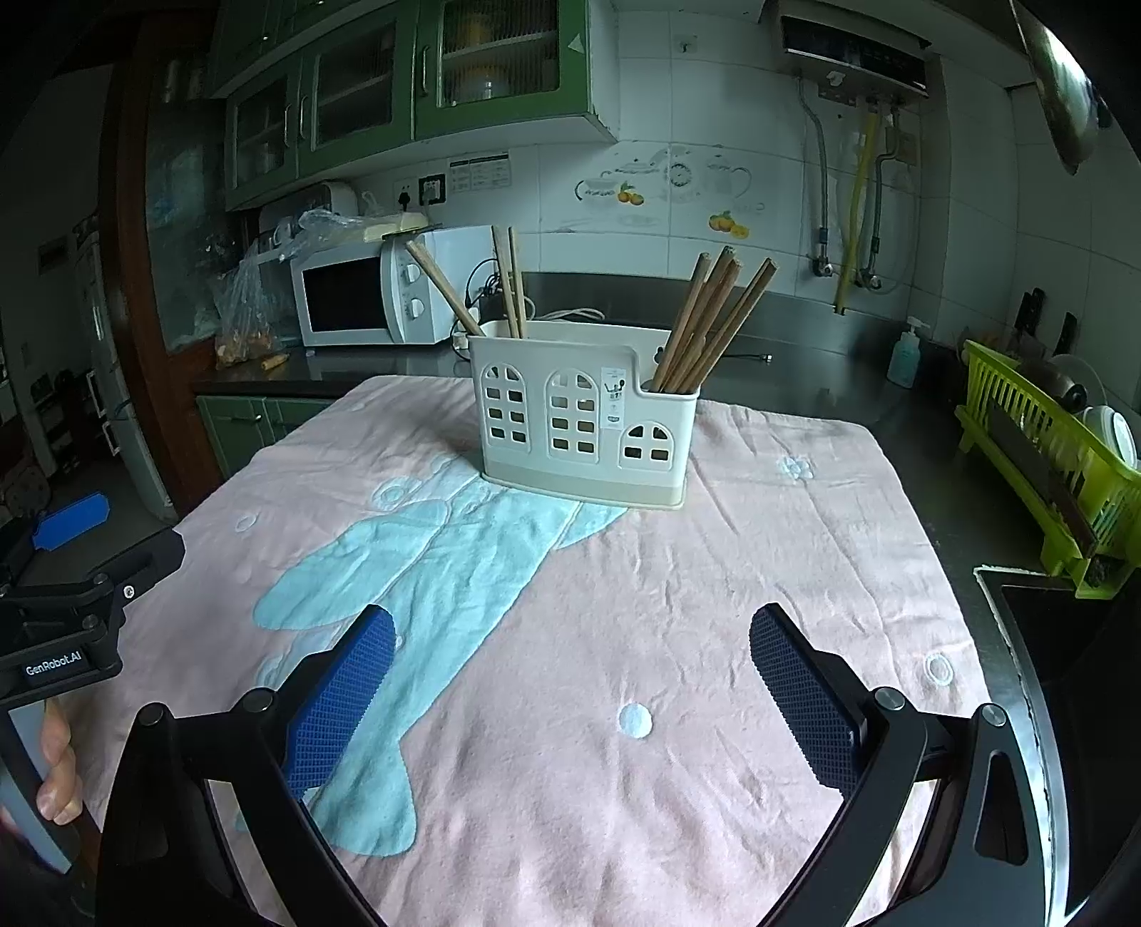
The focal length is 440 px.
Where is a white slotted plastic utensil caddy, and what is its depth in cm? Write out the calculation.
Pixel: (568, 420)
Edges: (477, 402), (692, 422)
Apparent size = sqrt((692 - 477)^2 + (422 - 402)^2) = 216 px
True size: about 18.6 cm
Distance from the camera = focal length * true size / apparent size = 440 * 18.6 / 216 = 37.9 cm
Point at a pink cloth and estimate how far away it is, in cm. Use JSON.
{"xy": [548, 816], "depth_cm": 17.4}
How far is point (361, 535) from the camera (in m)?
0.351
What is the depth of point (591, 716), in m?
0.224
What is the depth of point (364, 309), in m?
0.850
